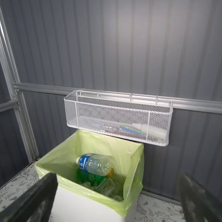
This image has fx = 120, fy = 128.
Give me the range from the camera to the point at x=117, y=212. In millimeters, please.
280 mm
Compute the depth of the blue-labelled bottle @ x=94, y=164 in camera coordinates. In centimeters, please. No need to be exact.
47 cm
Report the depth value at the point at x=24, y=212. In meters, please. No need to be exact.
0.07 m
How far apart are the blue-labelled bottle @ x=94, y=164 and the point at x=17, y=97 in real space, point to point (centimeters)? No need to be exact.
60 cm
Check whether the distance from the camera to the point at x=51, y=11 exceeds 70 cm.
No
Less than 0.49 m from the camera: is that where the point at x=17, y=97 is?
No
